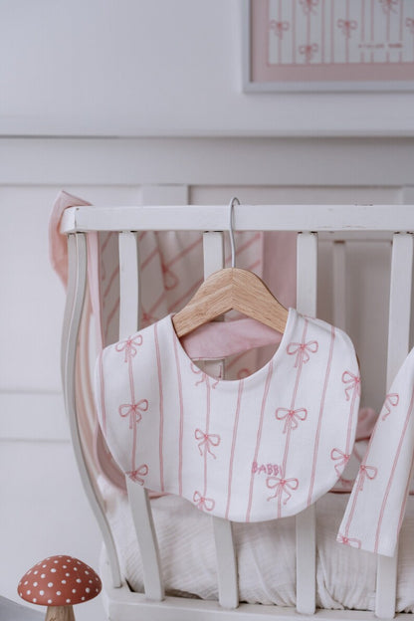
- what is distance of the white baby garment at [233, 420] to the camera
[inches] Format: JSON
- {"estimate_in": 45.4}
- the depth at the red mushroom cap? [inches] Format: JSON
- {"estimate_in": 45.0}
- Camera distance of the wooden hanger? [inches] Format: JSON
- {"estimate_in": 45.3}
